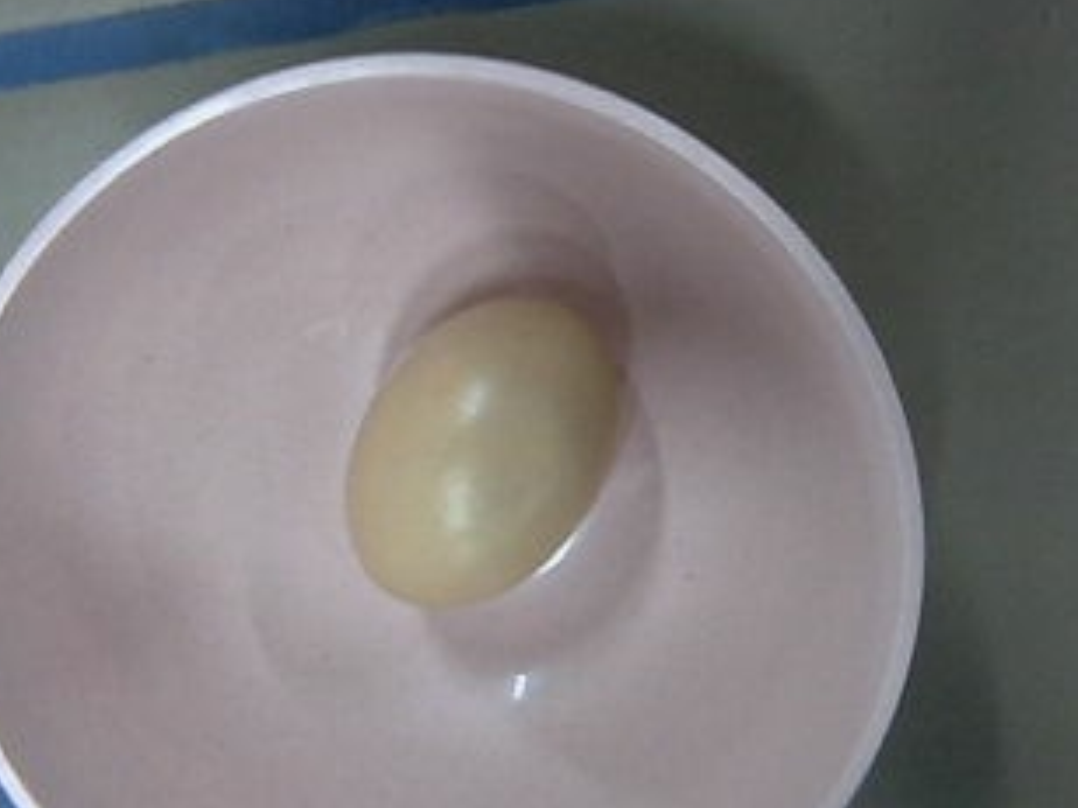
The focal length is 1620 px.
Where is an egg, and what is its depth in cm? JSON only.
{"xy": [488, 435], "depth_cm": 27.6}
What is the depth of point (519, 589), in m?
0.311
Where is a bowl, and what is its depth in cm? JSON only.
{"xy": [495, 806], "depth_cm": 29.7}
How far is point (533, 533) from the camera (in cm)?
28.0
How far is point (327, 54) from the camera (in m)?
0.296
